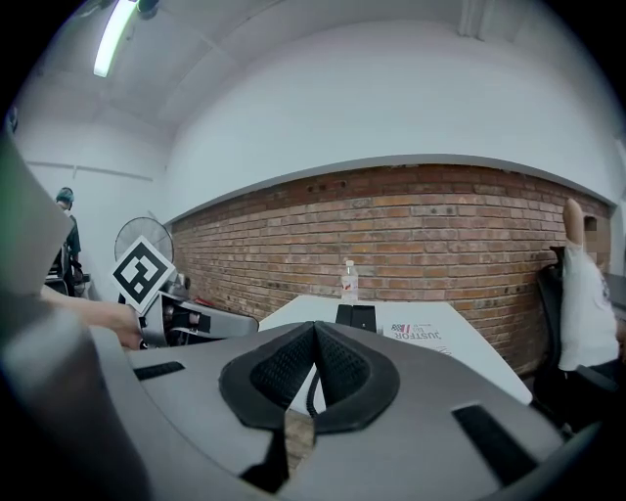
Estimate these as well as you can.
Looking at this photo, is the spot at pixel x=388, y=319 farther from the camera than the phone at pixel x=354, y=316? Yes.
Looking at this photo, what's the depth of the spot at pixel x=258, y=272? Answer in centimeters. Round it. Looks like 102 cm.
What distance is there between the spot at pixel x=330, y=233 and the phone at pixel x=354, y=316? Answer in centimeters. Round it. 49 cm or so.
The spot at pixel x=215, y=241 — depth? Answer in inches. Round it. The depth is 49 in.
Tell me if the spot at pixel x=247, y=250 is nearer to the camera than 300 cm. Yes.
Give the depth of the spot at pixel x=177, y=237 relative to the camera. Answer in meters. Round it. 1.67 m.
